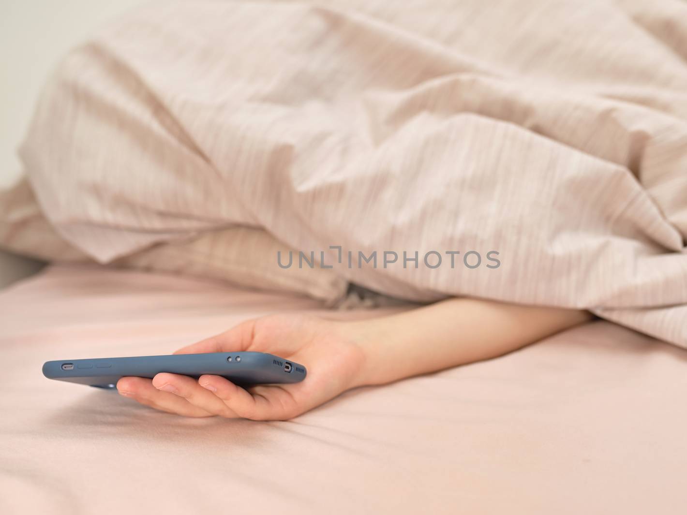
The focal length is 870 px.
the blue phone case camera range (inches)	19.1
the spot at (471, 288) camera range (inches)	25.3
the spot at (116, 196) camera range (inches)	28.6
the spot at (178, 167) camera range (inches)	28.2
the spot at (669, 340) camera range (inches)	23.9
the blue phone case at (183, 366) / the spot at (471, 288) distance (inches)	9.4
